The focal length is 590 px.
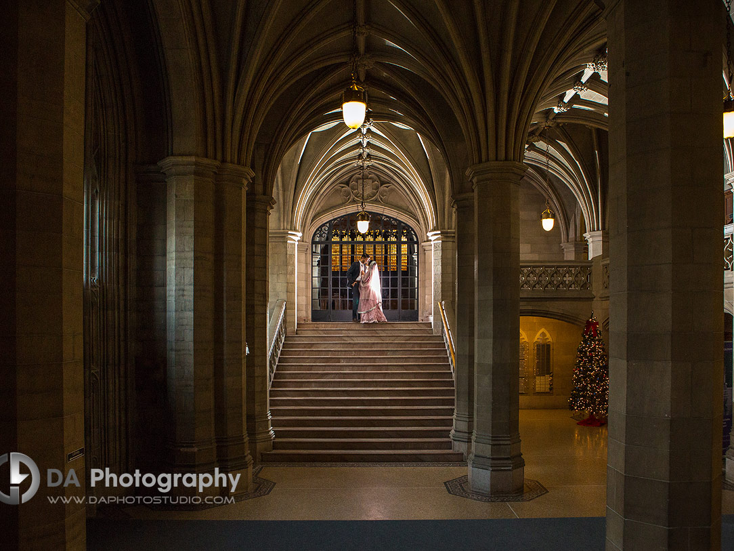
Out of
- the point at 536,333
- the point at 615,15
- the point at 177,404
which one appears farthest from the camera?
the point at 536,333

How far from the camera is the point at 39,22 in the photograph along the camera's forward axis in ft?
12.7

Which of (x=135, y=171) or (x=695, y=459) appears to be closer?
(x=695, y=459)

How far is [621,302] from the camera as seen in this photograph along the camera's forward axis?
176 inches

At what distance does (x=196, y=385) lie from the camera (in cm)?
837

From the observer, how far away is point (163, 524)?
760 cm

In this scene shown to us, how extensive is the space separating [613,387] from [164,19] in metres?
6.87

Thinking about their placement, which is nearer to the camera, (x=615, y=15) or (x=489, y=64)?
(x=615, y=15)

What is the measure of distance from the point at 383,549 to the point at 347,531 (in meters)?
0.77

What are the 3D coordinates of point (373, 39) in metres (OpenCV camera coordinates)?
(0.12, -4.44, 11.10)

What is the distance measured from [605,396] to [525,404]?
401 centimetres

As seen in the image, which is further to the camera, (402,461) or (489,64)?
(402,461)

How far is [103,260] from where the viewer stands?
27.7 feet

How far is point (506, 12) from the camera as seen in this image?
9.01 meters

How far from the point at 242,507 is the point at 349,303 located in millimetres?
15863

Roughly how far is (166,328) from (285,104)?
18.4ft

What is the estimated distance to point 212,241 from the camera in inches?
339

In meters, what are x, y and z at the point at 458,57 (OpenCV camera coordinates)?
(1.49, -3.57, 9.69)

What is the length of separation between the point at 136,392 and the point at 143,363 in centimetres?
43

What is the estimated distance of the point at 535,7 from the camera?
8.91 m

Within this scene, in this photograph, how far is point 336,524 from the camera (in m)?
7.76

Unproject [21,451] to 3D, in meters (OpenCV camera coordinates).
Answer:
(-2.24, 1.14, 3.77)

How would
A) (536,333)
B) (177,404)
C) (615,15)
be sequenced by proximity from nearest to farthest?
(615,15)
(177,404)
(536,333)
